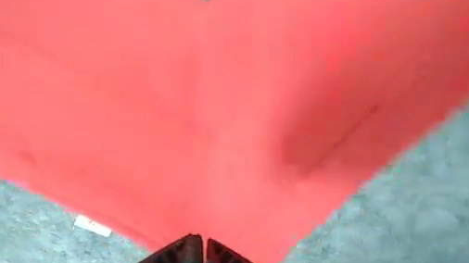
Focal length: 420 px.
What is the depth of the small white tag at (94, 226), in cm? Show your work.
Actual size ≈ 1.8 cm
Opposite edges: (76, 219), (110, 233)
Size in the image = √((110 - 76)² + (233 - 219)²) = 37 px
Distance = focal length · actual size / size in the image = 420 · 1.8 / 37 = 20.4 cm
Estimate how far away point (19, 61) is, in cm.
16.9
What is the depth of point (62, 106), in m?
0.179
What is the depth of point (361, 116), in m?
0.172
